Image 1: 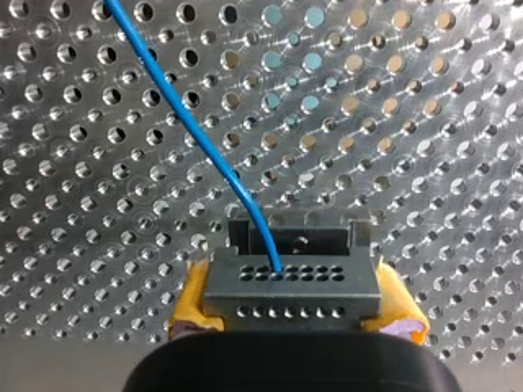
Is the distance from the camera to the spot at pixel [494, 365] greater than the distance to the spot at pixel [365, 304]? Yes
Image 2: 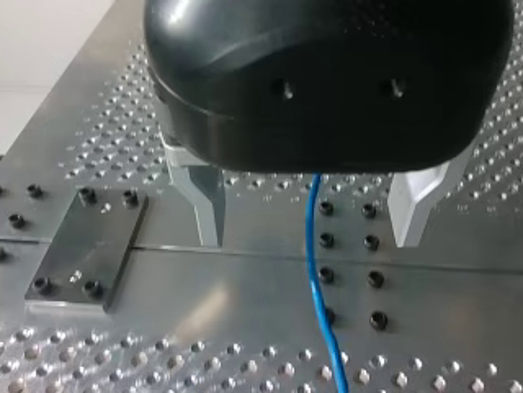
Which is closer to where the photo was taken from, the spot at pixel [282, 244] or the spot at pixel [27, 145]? The spot at pixel [282, 244]
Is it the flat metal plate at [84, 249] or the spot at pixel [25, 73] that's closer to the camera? The flat metal plate at [84, 249]
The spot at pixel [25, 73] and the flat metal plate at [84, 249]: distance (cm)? 154.1 cm
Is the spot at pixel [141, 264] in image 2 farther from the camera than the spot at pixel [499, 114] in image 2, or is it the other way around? The spot at pixel [499, 114] in image 2
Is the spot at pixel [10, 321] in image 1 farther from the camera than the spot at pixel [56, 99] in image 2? No
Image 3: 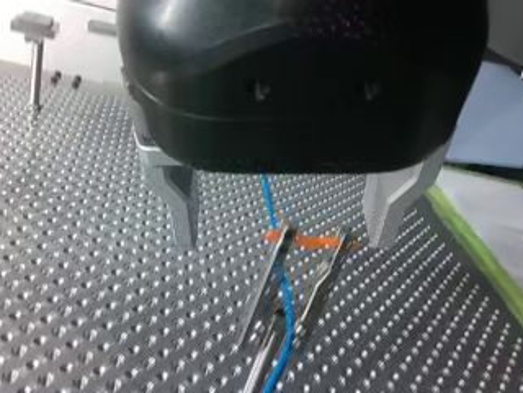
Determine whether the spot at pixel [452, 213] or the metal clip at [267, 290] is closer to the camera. The metal clip at [267, 290]
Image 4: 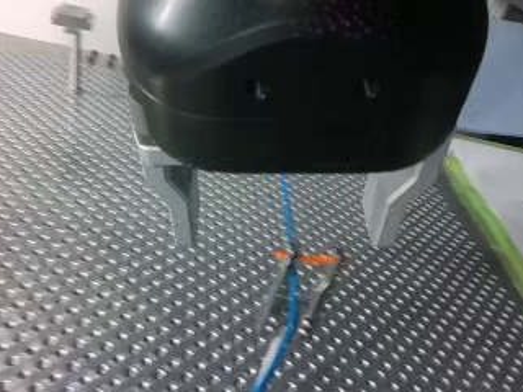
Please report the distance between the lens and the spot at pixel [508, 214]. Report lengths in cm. 72.1 cm
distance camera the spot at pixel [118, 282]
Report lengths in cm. 41.8 cm
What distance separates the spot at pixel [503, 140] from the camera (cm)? 99.4 cm
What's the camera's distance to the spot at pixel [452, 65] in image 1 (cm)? 23.5 cm
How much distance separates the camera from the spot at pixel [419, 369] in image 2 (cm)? 26.6 cm
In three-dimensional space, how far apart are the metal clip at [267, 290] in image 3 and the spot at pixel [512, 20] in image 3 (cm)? 138.7 cm
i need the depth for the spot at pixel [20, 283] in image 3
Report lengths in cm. 35.3 cm
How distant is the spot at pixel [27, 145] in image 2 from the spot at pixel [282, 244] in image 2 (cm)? 23.1 cm
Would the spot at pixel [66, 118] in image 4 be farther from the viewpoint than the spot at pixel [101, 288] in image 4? Yes
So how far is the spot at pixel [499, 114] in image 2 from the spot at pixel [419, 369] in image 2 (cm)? 26.8 cm
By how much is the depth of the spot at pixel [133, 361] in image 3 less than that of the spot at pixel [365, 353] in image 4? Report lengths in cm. 10.2 cm
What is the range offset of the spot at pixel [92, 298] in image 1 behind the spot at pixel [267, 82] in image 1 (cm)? 6.0 cm
